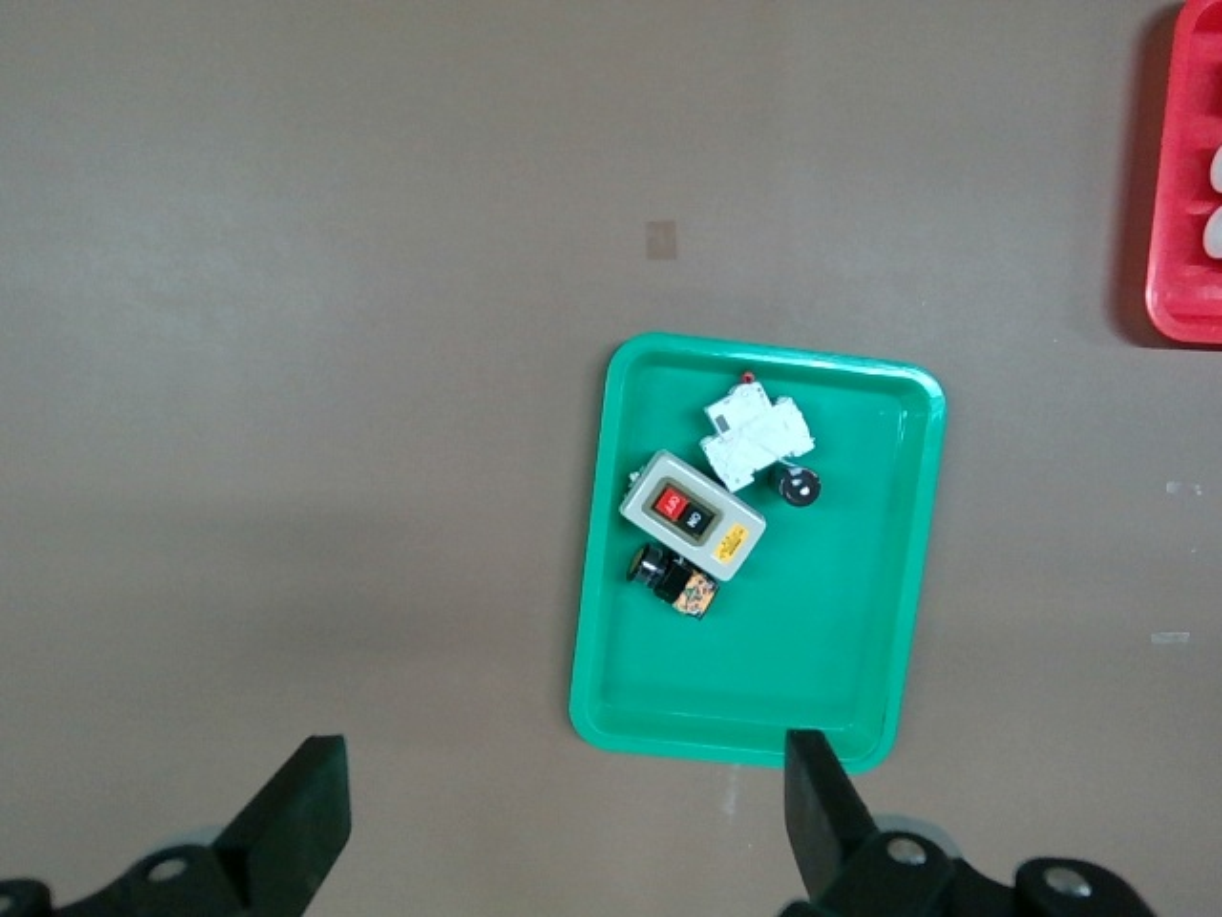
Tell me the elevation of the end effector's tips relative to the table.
432 mm

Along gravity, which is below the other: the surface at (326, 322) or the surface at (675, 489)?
the surface at (326, 322)

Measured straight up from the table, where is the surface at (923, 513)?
26 mm

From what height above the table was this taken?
589 mm

